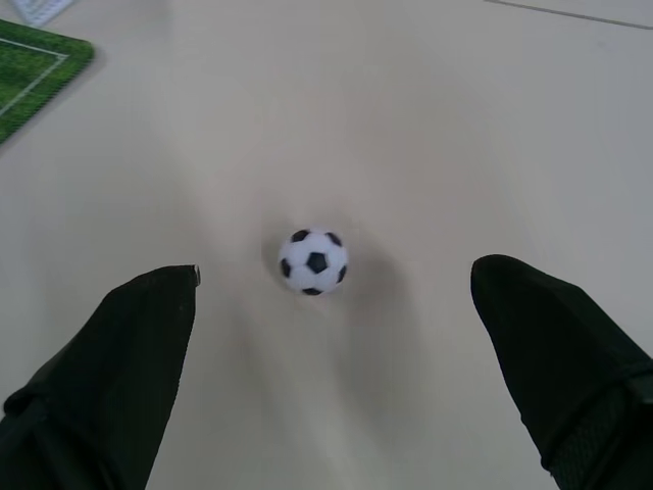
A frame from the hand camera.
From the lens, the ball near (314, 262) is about 11.9 cm away.
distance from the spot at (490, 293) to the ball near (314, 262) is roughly 4.9 cm
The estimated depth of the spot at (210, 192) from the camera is 15.0 cm.
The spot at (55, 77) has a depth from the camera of 17.6 cm.
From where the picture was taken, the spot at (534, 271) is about 8.3 cm away.
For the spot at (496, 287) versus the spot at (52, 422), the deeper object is the spot at (496, 287).
